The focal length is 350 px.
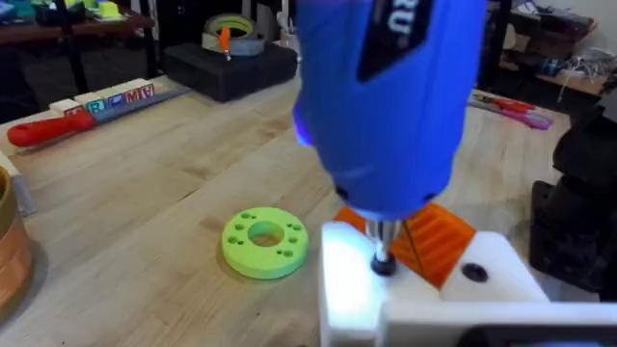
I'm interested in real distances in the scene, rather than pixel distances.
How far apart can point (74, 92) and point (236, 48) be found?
242.1 cm

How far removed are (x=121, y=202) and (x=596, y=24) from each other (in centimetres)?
196.3

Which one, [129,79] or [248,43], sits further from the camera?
[129,79]

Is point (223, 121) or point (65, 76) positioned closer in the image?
point (223, 121)

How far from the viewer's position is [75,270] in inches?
12.78

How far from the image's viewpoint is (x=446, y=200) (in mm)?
486

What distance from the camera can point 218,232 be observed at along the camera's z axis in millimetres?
384

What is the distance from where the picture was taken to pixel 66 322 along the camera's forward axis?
0.284 meters

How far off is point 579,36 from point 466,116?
42.03 inches

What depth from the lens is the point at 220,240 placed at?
1.231ft

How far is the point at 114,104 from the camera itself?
56.3 cm

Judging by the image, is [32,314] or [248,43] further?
[248,43]

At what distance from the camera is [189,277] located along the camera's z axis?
0.333 metres

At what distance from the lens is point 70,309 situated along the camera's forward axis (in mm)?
294

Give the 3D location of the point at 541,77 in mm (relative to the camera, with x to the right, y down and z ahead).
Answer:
(933, -394, 1390)

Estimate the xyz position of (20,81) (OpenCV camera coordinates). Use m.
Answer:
(-1.067, -0.358, 1.314)

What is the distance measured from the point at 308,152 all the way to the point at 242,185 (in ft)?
0.435
